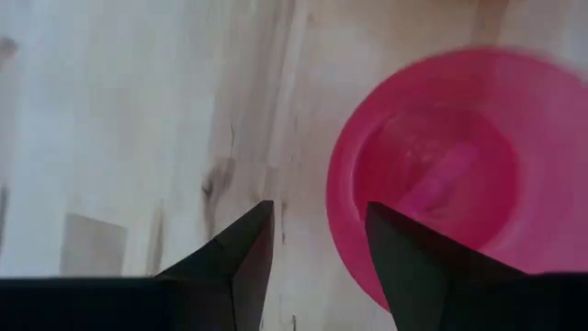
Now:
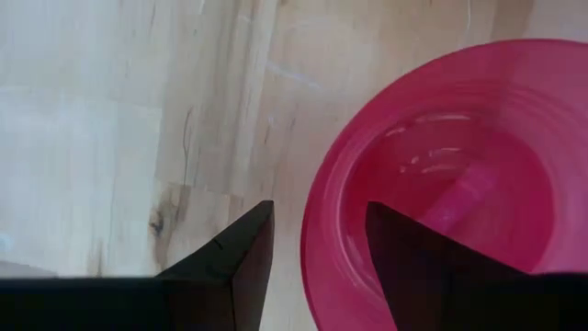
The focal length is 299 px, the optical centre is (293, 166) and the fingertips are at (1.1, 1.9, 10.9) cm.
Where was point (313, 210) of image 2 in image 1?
[331, 184]
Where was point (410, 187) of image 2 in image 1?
[405, 164]
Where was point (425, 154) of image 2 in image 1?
[417, 139]
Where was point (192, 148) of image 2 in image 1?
[238, 129]
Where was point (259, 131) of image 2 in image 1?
[290, 115]
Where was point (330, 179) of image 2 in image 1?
[343, 160]
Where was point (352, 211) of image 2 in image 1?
[361, 184]
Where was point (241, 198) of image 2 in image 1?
[275, 168]
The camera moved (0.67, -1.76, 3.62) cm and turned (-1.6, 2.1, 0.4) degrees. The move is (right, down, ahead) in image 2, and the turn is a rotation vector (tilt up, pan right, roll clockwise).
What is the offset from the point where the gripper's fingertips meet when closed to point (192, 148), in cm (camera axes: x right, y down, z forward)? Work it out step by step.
Same point in image 1: (238, 129)
Lens distortion: small
With the camera's turn undone = (238, 129) rotated by (1.6, -2.1, -0.4) degrees = (226, 121)
Parallax in x = 226 - 192 = 34 px
Pixels from centre = 226 - 293 = -67 px
Depth = (focal length * move right - pixels from centre * move ahead) / parallax = (299 * 0.67 - (-67) * 3.62) / 34 = (200.33 - (-242.54)) / 34 = 442.87 / 34 = 13.0 cm
Right of the camera = (x - centre x) * depth / focal length = (192 - 293) * 13.0 / 299 = -4.4 cm
Down from the camera = (y - centre y) * depth / focal length = (148 - 166) * 13.0 / 299 = -0.8 cm
Offset = (right, down, depth) - fingertips = (-4.4, -0.8, 13.0) - (1.1, 1.9, 10.9) = (-5.5, -2.7, 2.1) cm
Would closing now pinch that exact spot? no
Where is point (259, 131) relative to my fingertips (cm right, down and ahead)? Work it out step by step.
Same point in image 1: (290, 115)
Lens distortion: small
With the camera's turn undone = (290, 115) rotated by (1.6, -2.1, -0.4) degrees = (279, 106)
Parallax in y = 106 - 131 = -25 px
Pixels from centre = 106 - 166 = -60 px
Depth = (focal length * move down - pixels from centre * move ahead) / parallax = (299 * (-1.76) - (-60) * 3.62) / (-25) = (-526.24 - (-217.2)) / (-25) = -309.04 / (-25) = 12.4 cm
Right of the camera = (x - centre x) * depth / focal length = (259 - 293) * 12.4 / 299 = -1.4 cm
Down from the camera = (y - centre y) * depth / focal length = (131 - 166) * 12.4 / 299 = -1.5 cm
Offset = (right, down, depth) - fingertips = (-1.4, -1.5, 12.4) - (1.1, 1.9, 10.9) = (-2.5, -3.4, 1.5) cm
Would closing now pinch that exact spot? no
